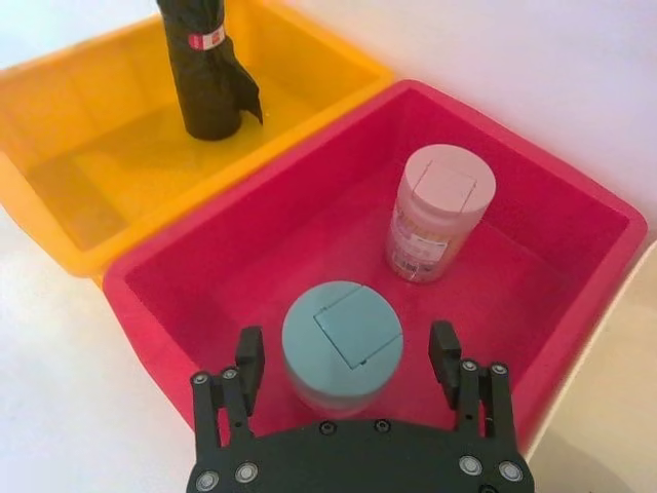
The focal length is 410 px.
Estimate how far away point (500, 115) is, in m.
0.28
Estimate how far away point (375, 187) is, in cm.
31.2
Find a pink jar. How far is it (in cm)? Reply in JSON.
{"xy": [446, 192], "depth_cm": 21.0}
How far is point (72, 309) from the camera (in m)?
0.25
